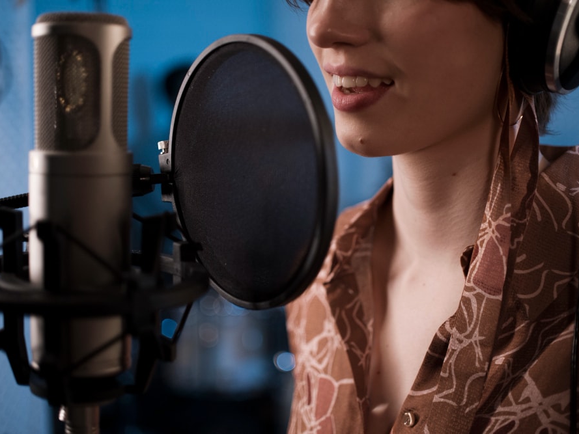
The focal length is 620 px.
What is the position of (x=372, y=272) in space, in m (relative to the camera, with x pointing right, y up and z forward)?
(0.16, -0.11, 1.18)

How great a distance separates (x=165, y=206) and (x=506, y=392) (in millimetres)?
1503

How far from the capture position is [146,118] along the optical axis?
2.34m

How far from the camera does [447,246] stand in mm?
1045

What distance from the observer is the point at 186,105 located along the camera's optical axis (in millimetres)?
588

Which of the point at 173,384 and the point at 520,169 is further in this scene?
the point at 173,384

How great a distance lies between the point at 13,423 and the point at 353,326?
1300mm

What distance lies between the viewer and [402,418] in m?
0.89

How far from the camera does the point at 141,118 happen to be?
2.33 meters

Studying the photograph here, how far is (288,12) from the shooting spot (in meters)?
2.29

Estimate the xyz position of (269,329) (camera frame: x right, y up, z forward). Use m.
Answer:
(-0.08, -0.44, 2.39)

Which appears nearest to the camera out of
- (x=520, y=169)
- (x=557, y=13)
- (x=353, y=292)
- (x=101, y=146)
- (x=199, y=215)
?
(x=101, y=146)

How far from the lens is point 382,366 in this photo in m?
1.04

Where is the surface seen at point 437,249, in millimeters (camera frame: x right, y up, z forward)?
(256, -56, 1064)

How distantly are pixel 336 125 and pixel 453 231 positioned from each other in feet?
1.03

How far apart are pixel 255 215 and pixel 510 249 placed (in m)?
0.48

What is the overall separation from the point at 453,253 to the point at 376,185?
1250 millimetres

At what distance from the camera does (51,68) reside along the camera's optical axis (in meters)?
0.41

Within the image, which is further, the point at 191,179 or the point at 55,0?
the point at 55,0

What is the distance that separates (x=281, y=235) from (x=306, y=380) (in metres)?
0.73

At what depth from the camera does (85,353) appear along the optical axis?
16.3 inches

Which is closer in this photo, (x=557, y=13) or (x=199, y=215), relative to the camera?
(x=199, y=215)

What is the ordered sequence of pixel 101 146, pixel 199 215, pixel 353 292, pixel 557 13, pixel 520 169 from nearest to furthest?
pixel 101 146, pixel 199 215, pixel 557 13, pixel 520 169, pixel 353 292
